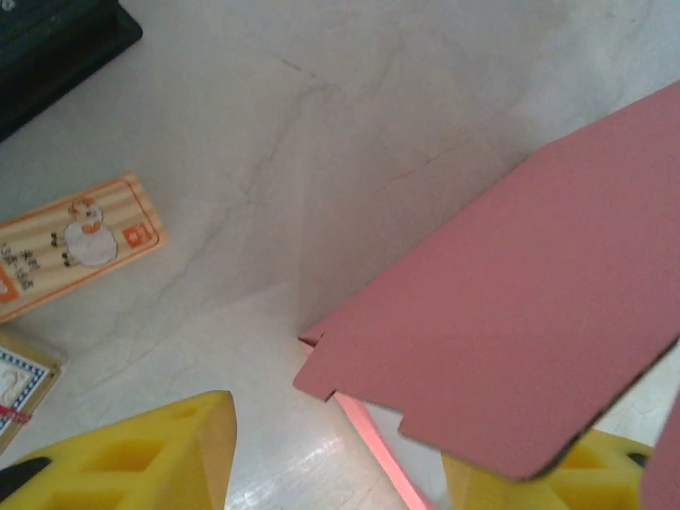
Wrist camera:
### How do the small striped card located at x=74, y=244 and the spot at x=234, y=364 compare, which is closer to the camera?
The small striped card located at x=74, y=244.

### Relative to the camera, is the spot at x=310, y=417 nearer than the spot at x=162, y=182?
nope

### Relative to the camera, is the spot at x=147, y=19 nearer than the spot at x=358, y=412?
yep

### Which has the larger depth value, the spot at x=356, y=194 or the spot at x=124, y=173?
The spot at x=356, y=194 is the farther one.

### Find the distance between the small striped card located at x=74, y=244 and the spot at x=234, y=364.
~7.8 centimetres

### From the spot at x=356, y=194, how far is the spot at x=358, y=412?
Just about 10.8 centimetres.

